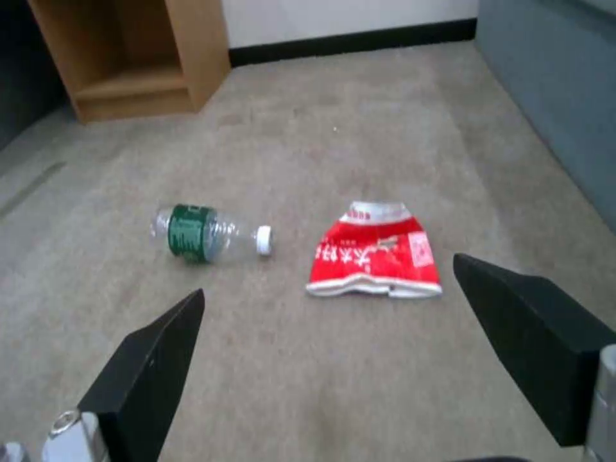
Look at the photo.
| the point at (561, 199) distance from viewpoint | 461 mm |
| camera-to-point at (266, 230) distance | 449 mm |
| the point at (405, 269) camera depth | 394 mm |
